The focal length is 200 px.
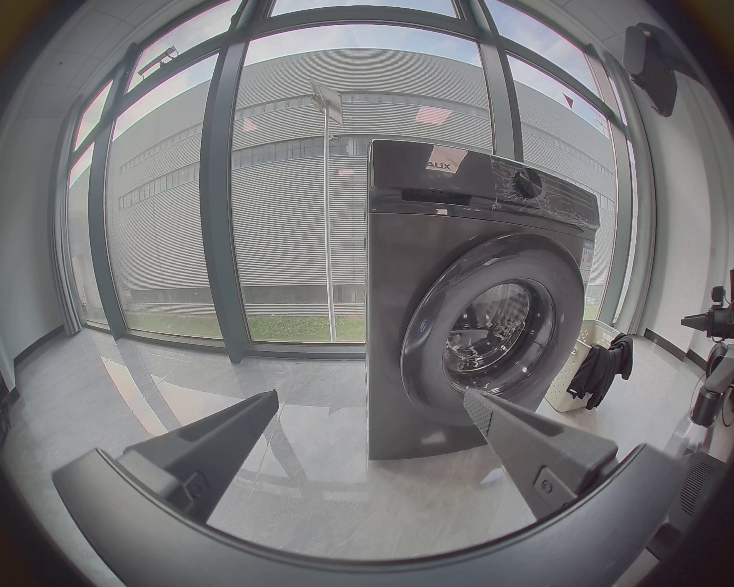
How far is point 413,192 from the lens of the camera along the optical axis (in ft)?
0.92

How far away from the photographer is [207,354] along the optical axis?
40.30 inches

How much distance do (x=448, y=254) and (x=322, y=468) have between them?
70.1 cm

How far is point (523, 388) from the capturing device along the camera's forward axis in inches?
17.21

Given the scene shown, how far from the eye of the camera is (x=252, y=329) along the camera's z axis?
1.09 m

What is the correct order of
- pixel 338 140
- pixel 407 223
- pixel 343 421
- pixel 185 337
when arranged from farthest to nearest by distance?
pixel 185 337 → pixel 338 140 → pixel 343 421 → pixel 407 223

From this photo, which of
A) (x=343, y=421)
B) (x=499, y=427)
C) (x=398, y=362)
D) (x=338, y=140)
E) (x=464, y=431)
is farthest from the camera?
(x=338, y=140)

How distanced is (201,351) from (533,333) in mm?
1654

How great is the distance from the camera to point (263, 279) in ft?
3.27

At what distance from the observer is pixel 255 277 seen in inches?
39.04

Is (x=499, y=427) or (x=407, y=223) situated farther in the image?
(x=407, y=223)

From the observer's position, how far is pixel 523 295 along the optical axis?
394 millimetres

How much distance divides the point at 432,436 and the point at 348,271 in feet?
2.58

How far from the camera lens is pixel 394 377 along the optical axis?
39.6 centimetres

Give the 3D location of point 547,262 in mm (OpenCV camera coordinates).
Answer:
(352, -60, 302)

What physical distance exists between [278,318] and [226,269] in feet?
1.28

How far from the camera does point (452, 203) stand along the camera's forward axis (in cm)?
28.8

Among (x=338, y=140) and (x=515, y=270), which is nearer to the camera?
(x=515, y=270)

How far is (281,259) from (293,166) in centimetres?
46.8

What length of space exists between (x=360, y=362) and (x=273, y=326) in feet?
1.79

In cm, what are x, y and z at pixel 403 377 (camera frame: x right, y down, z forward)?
(6.9, 15.8, 35.7)

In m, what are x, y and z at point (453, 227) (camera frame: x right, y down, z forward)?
(0.144, -0.108, 0.303)

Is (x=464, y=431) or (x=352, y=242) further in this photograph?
(x=352, y=242)
